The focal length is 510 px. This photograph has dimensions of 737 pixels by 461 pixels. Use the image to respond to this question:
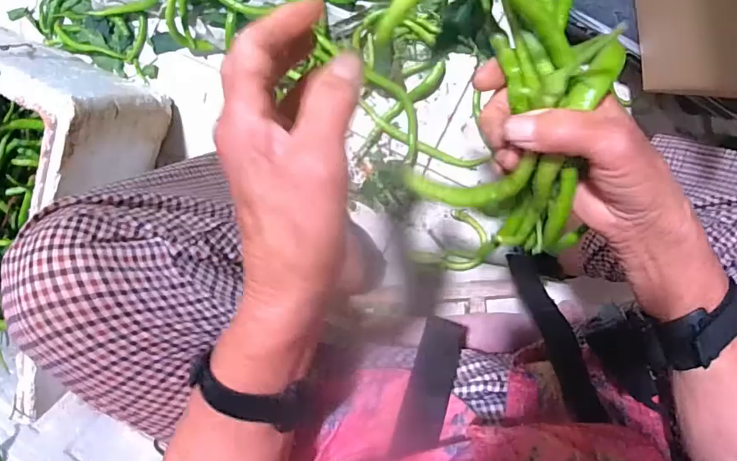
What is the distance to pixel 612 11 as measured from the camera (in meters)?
0.489

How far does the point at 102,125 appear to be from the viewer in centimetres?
48.5

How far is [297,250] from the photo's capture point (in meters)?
0.221

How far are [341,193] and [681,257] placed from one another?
0.197 metres

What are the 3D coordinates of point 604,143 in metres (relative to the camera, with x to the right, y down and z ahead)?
(0.115, -0.043, 0.230)

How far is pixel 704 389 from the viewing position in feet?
0.848

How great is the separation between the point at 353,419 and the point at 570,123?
0.870 feet

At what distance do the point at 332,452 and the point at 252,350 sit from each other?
162 mm

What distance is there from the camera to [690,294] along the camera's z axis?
0.841 ft

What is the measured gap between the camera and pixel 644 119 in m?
0.603

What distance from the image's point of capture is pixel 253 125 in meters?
0.223

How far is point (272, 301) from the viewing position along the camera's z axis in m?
0.234

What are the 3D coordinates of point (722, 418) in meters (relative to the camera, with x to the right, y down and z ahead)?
(0.223, 0.120, 0.251)

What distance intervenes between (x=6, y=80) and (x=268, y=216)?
1.361 ft

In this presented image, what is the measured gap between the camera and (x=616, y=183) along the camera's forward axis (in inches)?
9.50

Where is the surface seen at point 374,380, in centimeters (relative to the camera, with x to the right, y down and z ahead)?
(0.4, 11.7, 39.0)
